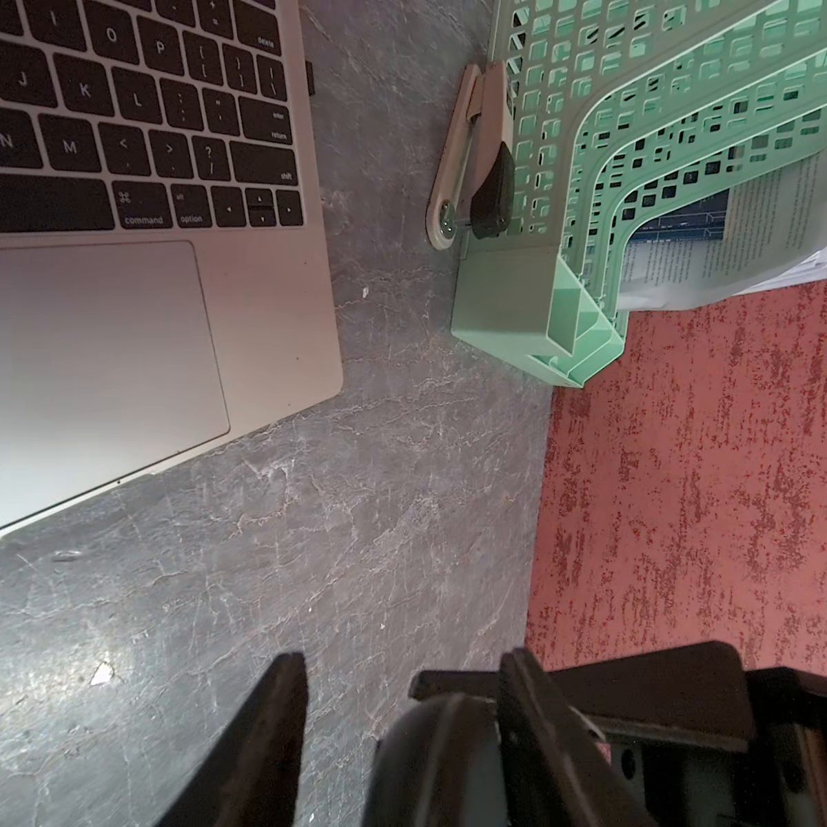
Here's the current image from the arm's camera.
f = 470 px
> Looking at the image, how far left or right of the fingertips is the laptop?
1. right: 128 millimetres 2. left: 128 millimetres
2
> From the fingertips, how far forward (along the gripper axis) is the laptop?
1. 101 millimetres 2. 152 millimetres
1
> In the gripper's camera frame: up or down to point at the laptop?
1. up 2. down
1
